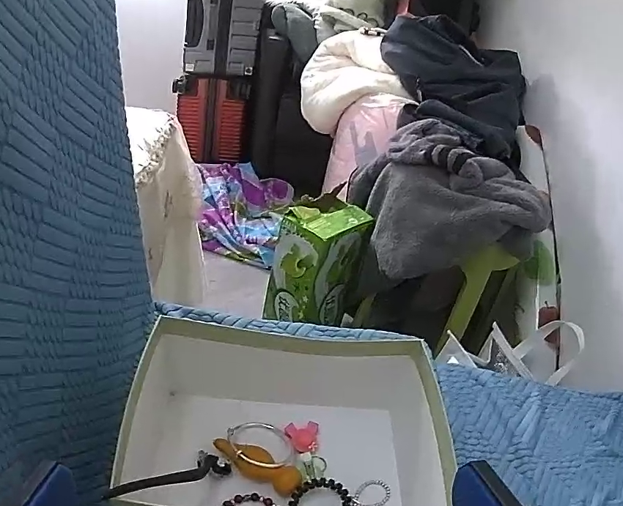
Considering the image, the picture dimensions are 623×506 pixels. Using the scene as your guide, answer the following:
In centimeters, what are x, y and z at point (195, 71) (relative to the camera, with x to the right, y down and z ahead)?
(-38.4, -65.2, 145.9)

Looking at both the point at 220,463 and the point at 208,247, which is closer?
the point at 220,463

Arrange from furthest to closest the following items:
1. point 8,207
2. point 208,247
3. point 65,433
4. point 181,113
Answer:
1. point 181,113
2. point 208,247
3. point 65,433
4. point 8,207

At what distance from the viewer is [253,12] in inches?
54.06

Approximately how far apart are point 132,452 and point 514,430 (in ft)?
1.38

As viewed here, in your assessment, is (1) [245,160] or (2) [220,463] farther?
(1) [245,160]

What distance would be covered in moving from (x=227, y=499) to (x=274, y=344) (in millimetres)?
145

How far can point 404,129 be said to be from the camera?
0.95 meters

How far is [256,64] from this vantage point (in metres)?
1.46

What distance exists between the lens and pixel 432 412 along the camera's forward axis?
1.151 feet

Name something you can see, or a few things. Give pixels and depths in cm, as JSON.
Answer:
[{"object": "blue seat", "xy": [525, 430], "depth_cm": 47.2}]

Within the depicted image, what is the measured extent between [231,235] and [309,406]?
96.9cm

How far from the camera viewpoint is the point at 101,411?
36.6 centimetres

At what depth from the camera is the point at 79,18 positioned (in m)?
0.29

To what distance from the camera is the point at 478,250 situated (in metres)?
0.78

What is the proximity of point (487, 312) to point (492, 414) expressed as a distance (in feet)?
1.37

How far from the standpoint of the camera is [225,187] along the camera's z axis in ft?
4.83

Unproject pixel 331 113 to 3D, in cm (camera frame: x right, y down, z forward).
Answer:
(6.2, -39.4, 123.0)
